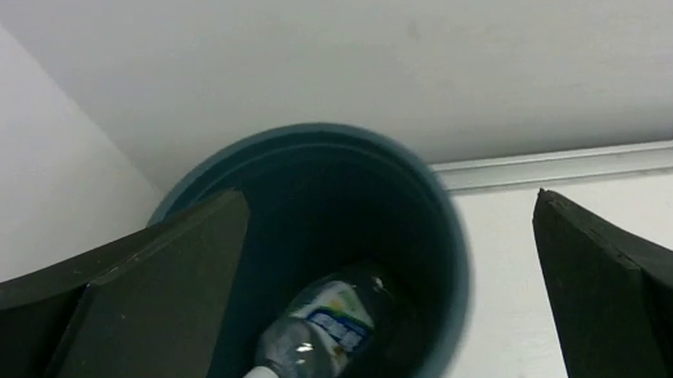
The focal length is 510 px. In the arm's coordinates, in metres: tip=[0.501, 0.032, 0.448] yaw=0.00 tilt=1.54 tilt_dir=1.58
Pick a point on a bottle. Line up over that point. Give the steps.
Bottle: pixel (352, 312)
Spot straight below the gripper: (413, 371)
Gap right in the image ≈ -0.057 m
Gap up in the image ≈ 0.074 m
Image right, in the arm's axes = (cos(yaw), sin(yaw)) = (cos(0.00), sin(0.00)) = (1.000, 0.000)
Image up, in the arm's axes = (-sin(yaw), cos(yaw)) = (0.000, 1.000)
Move = gap right · image right + gap up · image up = -0.057 · (1.000, 0.000) + 0.074 · (0.000, 1.000) = (-0.057, 0.074) m
New position = tip + move = (0.501, 0.032) + (-0.057, 0.074) = (0.444, 0.106) m
Distance to move = √((-0.057)² + 0.074²) = 0.093 m
Lined up already (within 0.02 m)? 0.093 ≥ 0.02, so no
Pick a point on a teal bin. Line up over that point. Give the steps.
Teal bin: pixel (338, 196)
Spot straight below the gripper: (413, 371)
Gap right in the image ≈ -0.066 m
Gap up in the image ≈ 0.157 m
Image right, in the arm's axes = (cos(yaw), sin(yaw)) = (cos(0.00), sin(0.00)) = (1.000, 0.000)
Image up, in the arm's axes = (-sin(yaw), cos(yaw)) = (0.000, 1.000)
Move = gap right · image right + gap up · image up = -0.066 · (1.000, 0.000) + 0.157 · (0.000, 1.000) = (-0.066, 0.157) m
New position = tip + move = (0.501, 0.032) + (-0.066, 0.157) = (0.435, 0.189) m
Distance to move = √((-0.066)² + 0.157²) = 0.170 m
Lined up already (within 0.02 m)? 0.170 ≥ 0.02, so no
